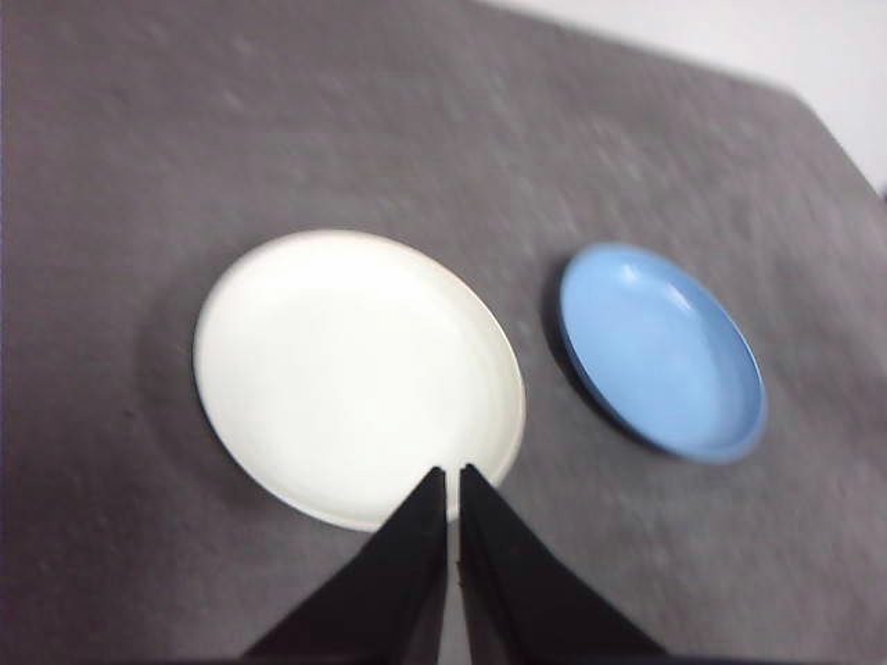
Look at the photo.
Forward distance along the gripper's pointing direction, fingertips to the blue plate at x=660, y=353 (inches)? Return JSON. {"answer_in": 15.4}
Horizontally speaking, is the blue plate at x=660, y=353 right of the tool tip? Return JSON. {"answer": true}
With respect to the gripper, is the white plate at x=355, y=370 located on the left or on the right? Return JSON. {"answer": "left"}
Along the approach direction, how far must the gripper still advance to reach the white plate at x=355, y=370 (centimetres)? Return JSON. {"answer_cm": 25.8}
